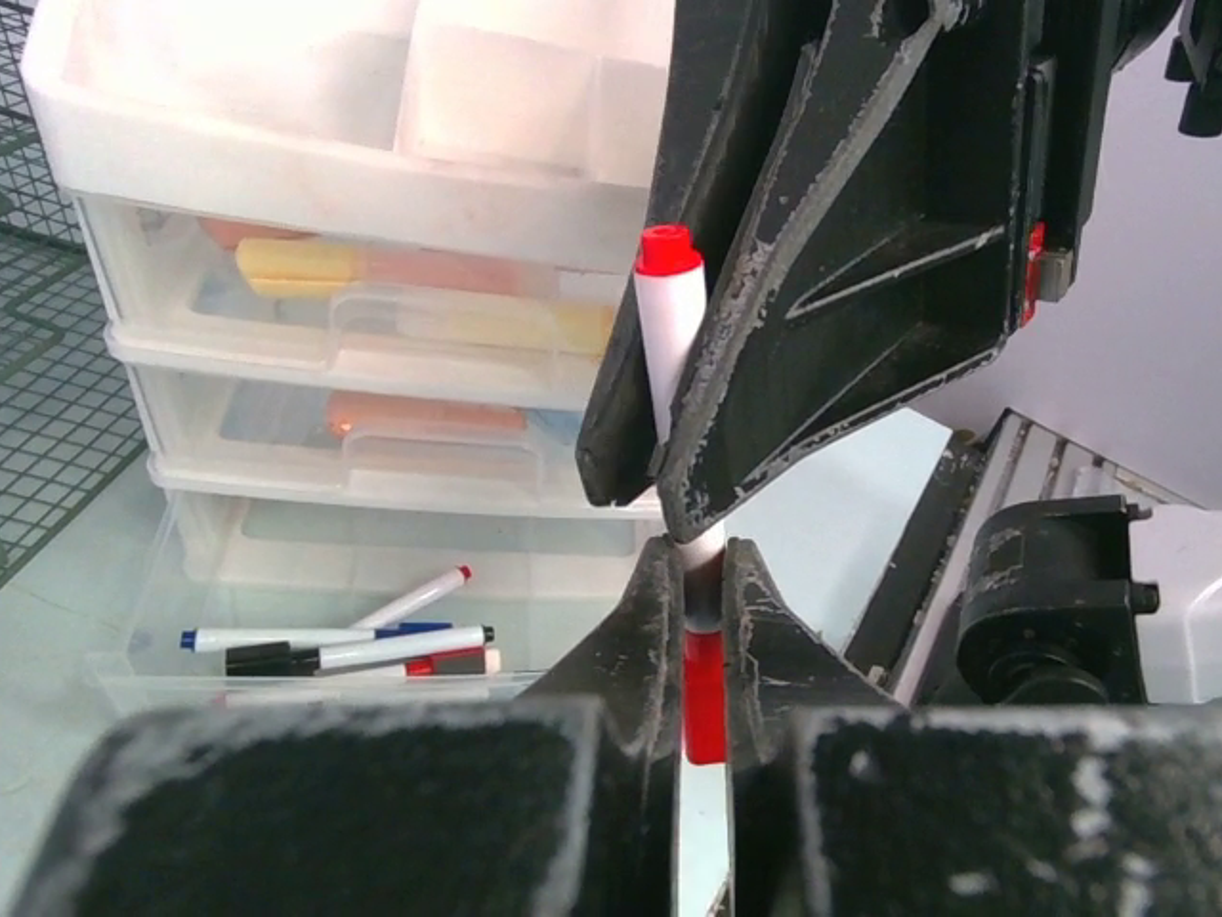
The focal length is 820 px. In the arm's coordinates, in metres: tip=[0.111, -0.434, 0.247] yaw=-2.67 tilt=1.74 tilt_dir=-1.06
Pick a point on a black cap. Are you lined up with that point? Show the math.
Black cap: at (266, 660)
Going straight down, the gripper lands at: (715, 559)
Offset right in the picture ≈ -0.135 m
Offset up in the picture ≈ 0.094 m, ignoring height (the point only appears below the landing spot because of the viewpoint)
Picture right, in the arm's axes = (cos(yaw), sin(yaw)) = (cos(-2.67), sin(-2.67)) = (-0.891, -0.454)
Picture up, in the arm's axes = (-sin(yaw), cos(yaw)) = (0.454, -0.891)
Move = offset right × picture right + offset up × picture up = -0.135 × (-0.891, -0.454) + 0.094 × (0.454, -0.891) = (0.163, -0.022) m
Target = tip + move = (0.111, -0.434) + (0.163, -0.022) = (0.274, -0.456) m
Length of the move = √(0.163² + (-0.022)²) = 0.164 m
Lined up (within 0.02 m)? 0.164 ≥ 0.02, so no
